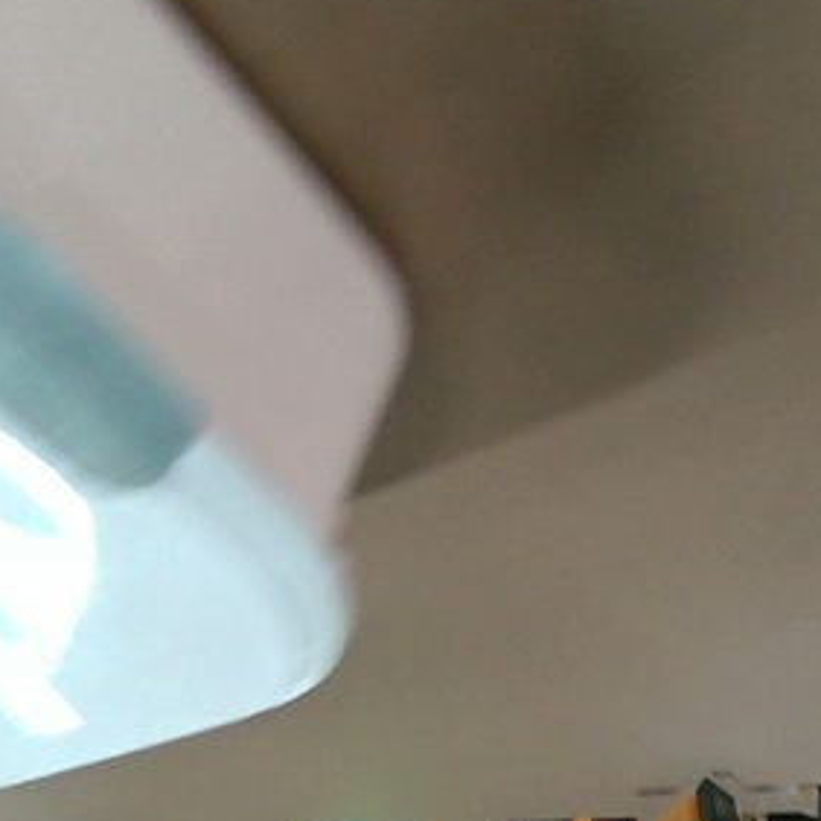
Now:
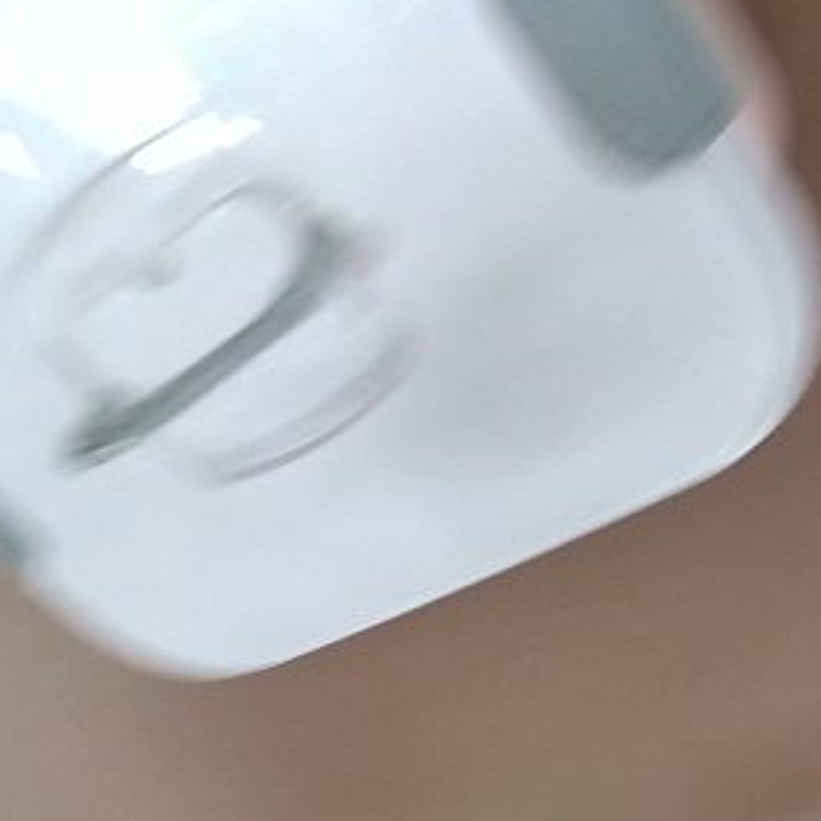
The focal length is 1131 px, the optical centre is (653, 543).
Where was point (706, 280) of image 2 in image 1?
[204, 571]
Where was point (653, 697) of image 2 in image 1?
[393, 762]
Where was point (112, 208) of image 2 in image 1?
out of view
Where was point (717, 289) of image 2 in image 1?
[217, 579]
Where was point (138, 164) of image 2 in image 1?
out of view
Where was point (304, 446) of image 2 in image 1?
out of view
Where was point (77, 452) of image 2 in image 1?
out of view
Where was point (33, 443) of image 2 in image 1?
out of view
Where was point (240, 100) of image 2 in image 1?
out of view
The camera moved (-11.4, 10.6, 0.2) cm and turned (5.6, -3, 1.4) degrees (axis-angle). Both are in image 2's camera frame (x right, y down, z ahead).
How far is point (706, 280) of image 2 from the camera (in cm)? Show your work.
Match in image 1: (204, 571)
Lens distortion: small
Corrected for the turn = (204, 571) rotated by (-5.6, 3, -1.4) degrees = (270, 691)
Shift in x = 270 - 706 = -436 px
Pixels from centre = 270 - 653 = -383 px
Depth = (focal length × move right - pixels from centre × move ahead) / shift = (1131 × (-11.4) - (-383) × 0.2) / (-436) = (-12893.4 - (-76.6)) / (-436) = -12816.8 / (-436) = 29.4 cm
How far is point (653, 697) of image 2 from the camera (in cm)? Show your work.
Match in image 1: (393, 762)
Lens distortion: small
Corrected for the turn = (393, 762) rotated by (-5.6, 3, -1.4) degrees = (456, 882)
Shift in x = 456 - 653 = -197 px
Pixels from centre = 456 - 653 = -197 px
Depth = (focal length × move right - pixels from centre × move ahead) / shift = (1131 × (-11.4) - (-197) × 0.2) / (-197) = (-12893.4 - (-39.4)) / (-197) = -12854 / (-197) = 65.2 cm
